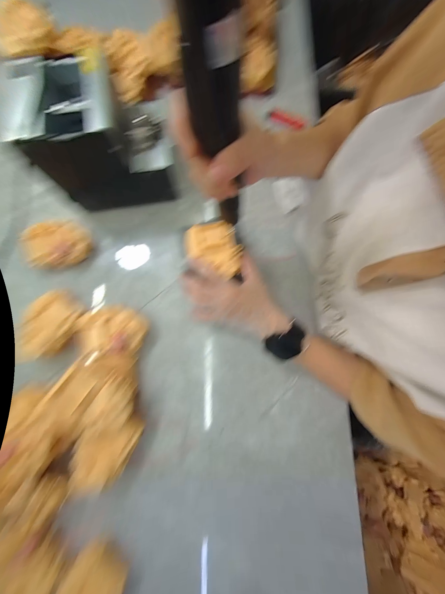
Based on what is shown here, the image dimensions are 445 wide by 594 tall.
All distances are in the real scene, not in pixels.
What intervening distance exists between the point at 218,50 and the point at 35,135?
261 mm

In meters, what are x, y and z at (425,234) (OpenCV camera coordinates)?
(0.162, -0.050, 0.167)

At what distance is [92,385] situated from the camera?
0.269 meters

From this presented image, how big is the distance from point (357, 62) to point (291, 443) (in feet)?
3.959

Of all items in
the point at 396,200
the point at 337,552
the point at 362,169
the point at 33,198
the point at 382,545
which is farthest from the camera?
the point at 382,545

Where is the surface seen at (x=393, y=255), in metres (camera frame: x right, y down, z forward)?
(0.155, -0.037, 0.190)

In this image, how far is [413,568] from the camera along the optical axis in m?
0.412

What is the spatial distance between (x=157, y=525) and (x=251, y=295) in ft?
1.162

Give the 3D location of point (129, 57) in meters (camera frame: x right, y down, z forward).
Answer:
(-0.179, -0.462, 0.404)

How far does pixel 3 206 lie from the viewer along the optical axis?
39.6cm

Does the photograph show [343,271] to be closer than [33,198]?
Yes

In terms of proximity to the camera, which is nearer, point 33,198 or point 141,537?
point 141,537

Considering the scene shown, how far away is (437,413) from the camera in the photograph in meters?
0.183

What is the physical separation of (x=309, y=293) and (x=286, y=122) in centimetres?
35.0

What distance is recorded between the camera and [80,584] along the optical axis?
0.837 ft

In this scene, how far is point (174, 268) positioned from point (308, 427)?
1.103 ft

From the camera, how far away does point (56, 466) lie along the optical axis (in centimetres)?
27.9

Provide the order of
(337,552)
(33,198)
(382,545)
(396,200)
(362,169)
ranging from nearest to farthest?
(396,200)
(362,169)
(337,552)
(33,198)
(382,545)

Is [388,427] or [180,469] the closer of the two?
[388,427]

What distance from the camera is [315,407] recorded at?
326mm

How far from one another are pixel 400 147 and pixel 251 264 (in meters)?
0.212

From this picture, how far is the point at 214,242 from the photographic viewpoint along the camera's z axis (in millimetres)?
314

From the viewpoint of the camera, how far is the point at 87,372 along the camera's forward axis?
27.3 centimetres
